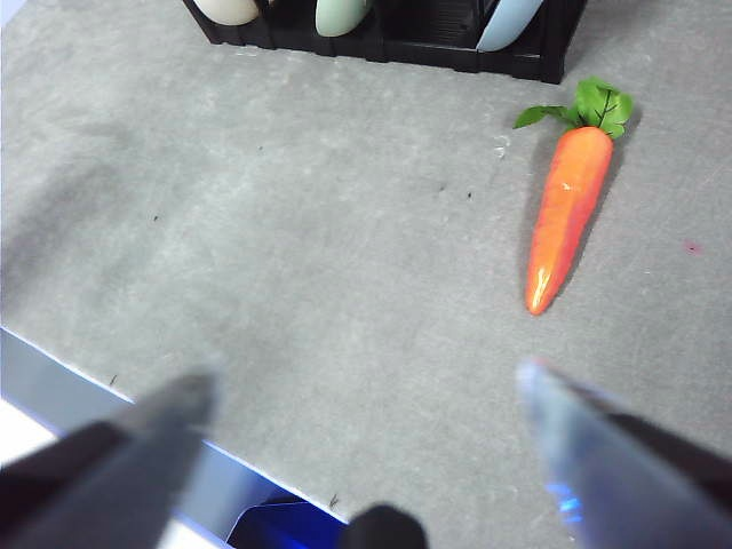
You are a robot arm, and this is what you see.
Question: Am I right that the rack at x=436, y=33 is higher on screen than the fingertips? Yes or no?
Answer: yes

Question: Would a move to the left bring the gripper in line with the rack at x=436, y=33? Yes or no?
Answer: no

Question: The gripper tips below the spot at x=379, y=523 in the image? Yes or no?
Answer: no

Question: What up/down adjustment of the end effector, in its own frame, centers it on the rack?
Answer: up by 106 millimetres

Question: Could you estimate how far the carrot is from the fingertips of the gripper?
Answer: 335 millimetres

